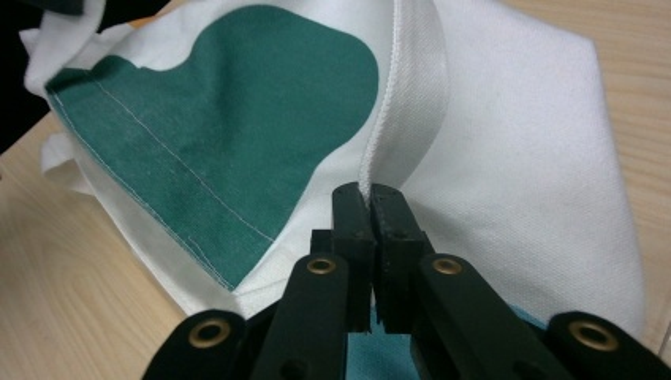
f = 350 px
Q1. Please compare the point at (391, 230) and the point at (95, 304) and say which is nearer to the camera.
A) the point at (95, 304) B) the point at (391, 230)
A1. B

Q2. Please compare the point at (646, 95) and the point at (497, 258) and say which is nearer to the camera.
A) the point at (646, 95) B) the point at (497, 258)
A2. B

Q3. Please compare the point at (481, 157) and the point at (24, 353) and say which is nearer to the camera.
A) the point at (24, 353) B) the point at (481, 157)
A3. B

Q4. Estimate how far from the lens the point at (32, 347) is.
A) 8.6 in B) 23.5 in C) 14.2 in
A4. A

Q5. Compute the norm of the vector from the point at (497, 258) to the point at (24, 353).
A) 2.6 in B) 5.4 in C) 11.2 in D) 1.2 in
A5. C

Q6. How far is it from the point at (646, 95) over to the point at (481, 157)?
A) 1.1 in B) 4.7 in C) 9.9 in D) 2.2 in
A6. B

